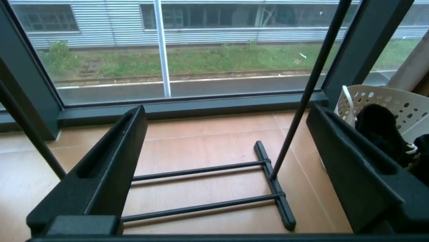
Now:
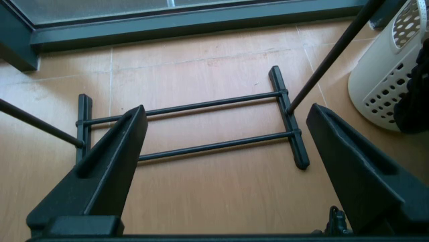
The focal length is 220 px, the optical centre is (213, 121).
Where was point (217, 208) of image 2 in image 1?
out of view
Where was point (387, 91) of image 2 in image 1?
hidden
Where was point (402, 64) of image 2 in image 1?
hidden
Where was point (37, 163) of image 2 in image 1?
out of view
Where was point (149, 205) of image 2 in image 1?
out of view
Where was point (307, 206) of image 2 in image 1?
out of view
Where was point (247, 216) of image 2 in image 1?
out of view
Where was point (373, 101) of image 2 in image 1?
hidden
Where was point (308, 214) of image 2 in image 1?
out of view
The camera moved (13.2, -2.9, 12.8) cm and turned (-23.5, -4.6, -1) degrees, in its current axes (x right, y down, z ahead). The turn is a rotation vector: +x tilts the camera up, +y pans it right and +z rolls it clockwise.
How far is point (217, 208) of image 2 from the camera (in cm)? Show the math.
In image 1: out of view, so can't triangulate
Depth ≈ 63.1 cm
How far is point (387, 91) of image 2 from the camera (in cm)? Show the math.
In image 1: hidden, so can't triangulate
Depth ≈ 59.6 cm
